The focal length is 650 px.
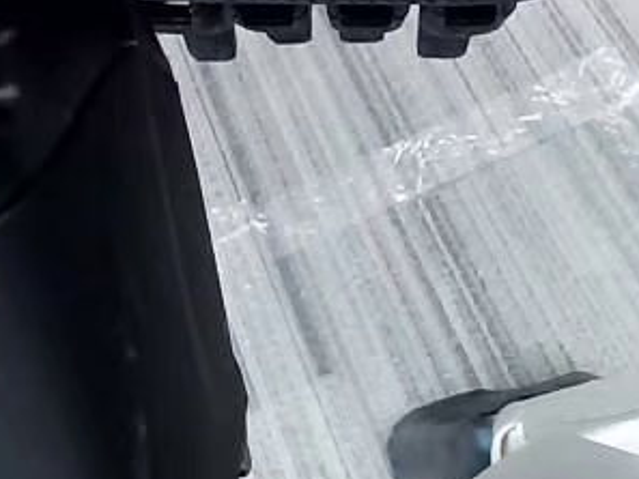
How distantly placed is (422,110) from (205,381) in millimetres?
615

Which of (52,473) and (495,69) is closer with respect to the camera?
(52,473)

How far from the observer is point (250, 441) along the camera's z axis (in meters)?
0.620

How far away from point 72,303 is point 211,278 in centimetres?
3.4

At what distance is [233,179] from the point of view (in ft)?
2.183

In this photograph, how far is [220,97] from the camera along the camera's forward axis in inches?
26.94

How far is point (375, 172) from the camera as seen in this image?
2.135ft

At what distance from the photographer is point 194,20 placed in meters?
0.104

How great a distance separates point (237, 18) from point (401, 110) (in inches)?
22.15

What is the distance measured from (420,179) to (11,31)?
616 mm

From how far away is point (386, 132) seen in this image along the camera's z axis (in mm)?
657

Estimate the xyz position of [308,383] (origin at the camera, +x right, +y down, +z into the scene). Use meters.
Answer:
(-0.011, 0.132, 0.623)

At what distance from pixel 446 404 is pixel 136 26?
0.575 meters

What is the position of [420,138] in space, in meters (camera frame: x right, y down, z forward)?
(0.100, -0.101, 0.651)

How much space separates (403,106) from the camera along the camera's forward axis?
0.660 metres

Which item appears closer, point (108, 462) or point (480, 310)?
point (108, 462)

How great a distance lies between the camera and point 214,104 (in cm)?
68.4

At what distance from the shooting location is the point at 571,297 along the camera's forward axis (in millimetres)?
610

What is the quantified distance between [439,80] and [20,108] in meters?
0.653

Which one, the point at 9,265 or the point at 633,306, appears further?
the point at 633,306

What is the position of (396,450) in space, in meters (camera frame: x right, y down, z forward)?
(0.066, 0.181, 0.602)
